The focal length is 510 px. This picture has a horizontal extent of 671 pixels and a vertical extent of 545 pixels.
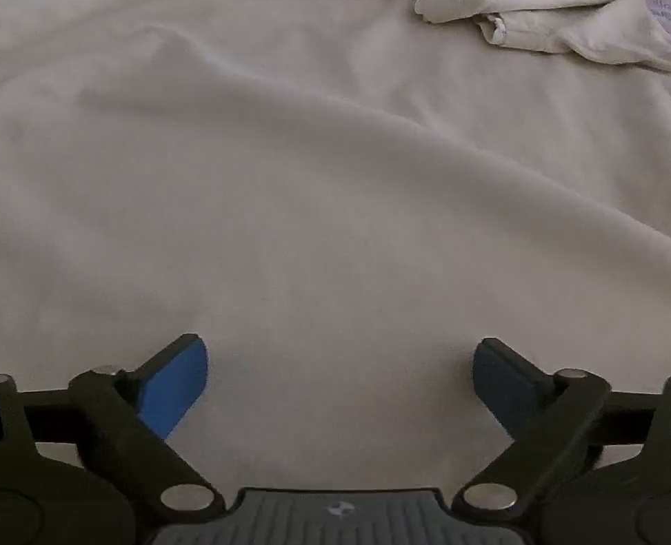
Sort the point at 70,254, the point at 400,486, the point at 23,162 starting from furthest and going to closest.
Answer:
the point at 23,162 → the point at 70,254 → the point at 400,486

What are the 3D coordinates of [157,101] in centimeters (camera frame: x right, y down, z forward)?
(-8.5, -8.0, 22.6)

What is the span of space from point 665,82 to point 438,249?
20.0 centimetres

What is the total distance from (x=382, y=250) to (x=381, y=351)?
0.038m

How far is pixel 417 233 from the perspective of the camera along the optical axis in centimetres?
18.3

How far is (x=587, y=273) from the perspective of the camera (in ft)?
0.584

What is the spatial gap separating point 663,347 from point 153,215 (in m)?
0.199

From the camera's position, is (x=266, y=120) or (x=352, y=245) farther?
(x=266, y=120)

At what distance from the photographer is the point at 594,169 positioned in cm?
20.6

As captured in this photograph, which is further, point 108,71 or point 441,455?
point 108,71

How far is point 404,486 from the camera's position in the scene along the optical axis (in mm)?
141

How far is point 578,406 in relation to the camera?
79 millimetres

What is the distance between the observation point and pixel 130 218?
0.619 feet

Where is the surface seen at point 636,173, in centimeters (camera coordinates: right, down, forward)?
(13.8, -4.3, 20.5)

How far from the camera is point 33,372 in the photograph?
0.503ft

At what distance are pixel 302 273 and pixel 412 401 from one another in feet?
0.185

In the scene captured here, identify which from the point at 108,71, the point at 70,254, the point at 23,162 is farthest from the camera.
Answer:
the point at 108,71

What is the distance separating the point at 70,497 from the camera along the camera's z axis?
5.4 cm

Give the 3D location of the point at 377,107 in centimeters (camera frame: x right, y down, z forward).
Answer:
(1.9, -7.4, 22.4)

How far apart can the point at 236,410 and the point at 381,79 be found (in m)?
0.168

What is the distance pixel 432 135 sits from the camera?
213mm

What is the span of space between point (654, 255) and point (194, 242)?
18.1 cm

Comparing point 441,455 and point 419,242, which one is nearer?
point 441,455
